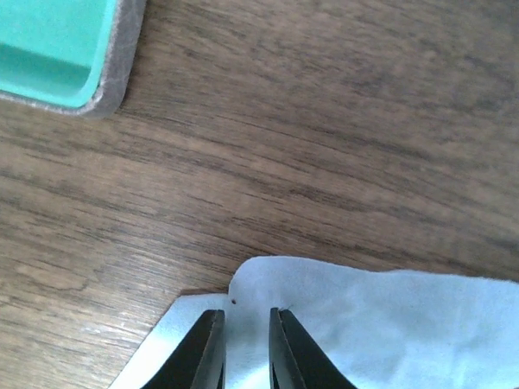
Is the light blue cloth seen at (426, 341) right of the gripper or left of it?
right
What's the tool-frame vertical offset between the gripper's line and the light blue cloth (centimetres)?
down: 0.7
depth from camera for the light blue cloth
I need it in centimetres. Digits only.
9.9
